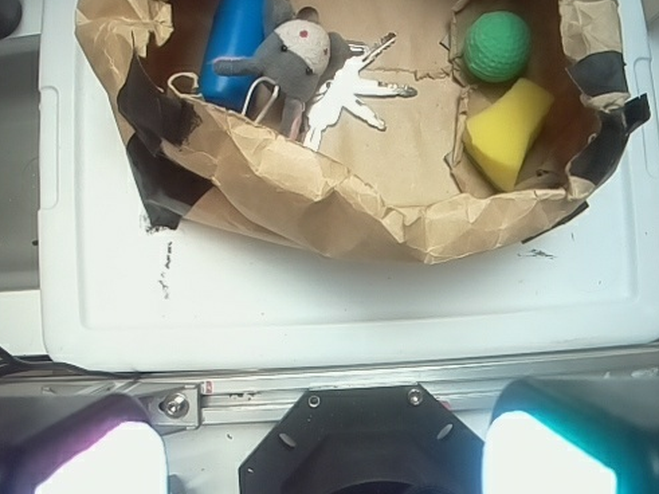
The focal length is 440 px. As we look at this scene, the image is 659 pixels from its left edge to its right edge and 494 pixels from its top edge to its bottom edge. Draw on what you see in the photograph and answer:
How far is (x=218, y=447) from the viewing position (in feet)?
0.899

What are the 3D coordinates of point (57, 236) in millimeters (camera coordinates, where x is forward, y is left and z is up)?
(280, 180, 7)

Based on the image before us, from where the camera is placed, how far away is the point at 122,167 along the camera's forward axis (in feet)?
0.931

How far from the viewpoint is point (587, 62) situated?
189mm

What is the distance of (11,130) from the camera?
304mm

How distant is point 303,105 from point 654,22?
255 millimetres

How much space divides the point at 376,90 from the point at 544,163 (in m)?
0.112

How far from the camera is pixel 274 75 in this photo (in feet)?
0.761

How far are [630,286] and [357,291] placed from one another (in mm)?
178

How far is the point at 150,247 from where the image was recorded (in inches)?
11.04

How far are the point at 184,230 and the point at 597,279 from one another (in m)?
0.267

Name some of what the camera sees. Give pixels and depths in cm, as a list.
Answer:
- white lid (372,297): 27.9 cm
- gray animal (285,57): 23.2 cm

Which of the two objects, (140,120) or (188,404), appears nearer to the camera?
(140,120)

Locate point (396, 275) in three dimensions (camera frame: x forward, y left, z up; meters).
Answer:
(0.280, -0.042, -0.018)

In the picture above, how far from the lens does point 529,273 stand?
282 millimetres

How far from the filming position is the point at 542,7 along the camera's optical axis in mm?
270

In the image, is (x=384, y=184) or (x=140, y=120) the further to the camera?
(x=384, y=184)

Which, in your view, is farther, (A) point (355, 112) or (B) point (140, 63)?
(A) point (355, 112)
